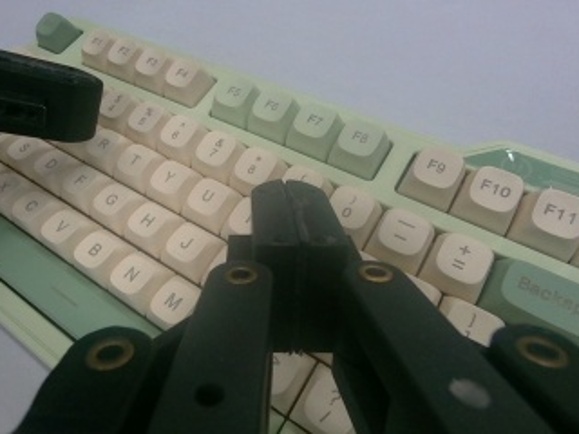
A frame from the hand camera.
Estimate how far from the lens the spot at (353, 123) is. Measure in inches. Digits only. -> 5.8
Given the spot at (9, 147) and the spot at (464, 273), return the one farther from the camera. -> spot at (9, 147)
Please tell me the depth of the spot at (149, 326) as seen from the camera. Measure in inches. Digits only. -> 4.9
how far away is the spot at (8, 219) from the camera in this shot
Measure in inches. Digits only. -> 5.9
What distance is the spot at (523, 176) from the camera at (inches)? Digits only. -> 5.6
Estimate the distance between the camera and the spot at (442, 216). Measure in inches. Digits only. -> 5.4
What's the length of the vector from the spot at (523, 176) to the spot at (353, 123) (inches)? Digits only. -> 2.4
